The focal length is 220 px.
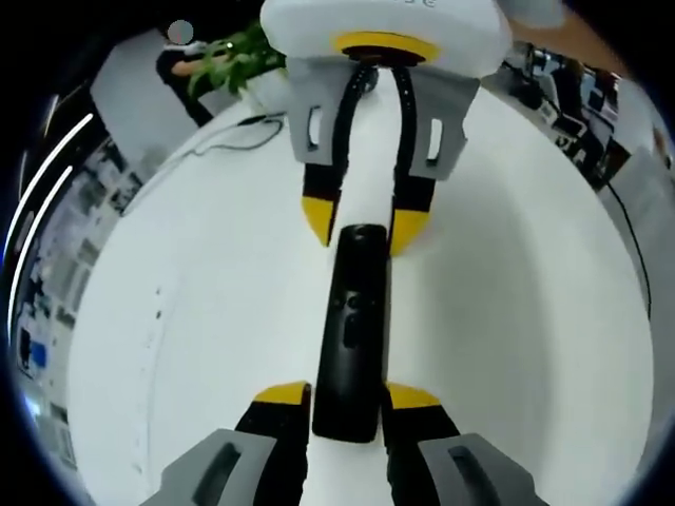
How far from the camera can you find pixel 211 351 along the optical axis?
0.16 meters

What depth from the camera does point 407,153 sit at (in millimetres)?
103

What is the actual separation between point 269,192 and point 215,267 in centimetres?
11.3

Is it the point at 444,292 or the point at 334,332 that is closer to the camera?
the point at 334,332

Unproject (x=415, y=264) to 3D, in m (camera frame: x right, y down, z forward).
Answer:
(0.052, -0.006, 0.169)

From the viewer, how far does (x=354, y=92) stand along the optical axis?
86mm

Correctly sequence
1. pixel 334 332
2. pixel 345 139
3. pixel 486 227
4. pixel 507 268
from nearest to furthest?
1. pixel 345 139
2. pixel 334 332
3. pixel 507 268
4. pixel 486 227

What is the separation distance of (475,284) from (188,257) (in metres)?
0.30

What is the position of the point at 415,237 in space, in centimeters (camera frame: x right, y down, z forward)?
(5.6, -2.9, 18.2)

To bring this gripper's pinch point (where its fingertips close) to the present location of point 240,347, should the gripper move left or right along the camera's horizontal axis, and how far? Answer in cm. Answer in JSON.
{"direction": "left", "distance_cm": 8.3}

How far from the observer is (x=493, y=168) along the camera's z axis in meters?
0.22

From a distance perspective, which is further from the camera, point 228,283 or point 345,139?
point 228,283

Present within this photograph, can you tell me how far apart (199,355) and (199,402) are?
4.3 cm

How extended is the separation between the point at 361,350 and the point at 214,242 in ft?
0.69

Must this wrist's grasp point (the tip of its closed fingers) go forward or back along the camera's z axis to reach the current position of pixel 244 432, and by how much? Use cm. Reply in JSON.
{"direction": "back", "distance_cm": 7.0}

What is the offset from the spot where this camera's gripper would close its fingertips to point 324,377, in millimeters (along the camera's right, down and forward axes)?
(-11, 8, -10)

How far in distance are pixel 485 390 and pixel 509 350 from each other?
0.03 metres

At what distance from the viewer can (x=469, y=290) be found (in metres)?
0.15

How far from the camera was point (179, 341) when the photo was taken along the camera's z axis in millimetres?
168

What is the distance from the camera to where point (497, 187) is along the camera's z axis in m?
0.20

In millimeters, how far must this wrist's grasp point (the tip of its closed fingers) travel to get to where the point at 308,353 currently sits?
35

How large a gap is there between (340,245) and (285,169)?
0.18 metres

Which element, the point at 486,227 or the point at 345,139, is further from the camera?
the point at 486,227

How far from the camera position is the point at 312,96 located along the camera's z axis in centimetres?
8.3

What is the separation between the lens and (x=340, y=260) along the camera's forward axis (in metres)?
0.16

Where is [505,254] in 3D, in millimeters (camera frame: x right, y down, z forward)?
(135, -15, 158)

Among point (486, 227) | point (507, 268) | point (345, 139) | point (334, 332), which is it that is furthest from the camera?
point (486, 227)
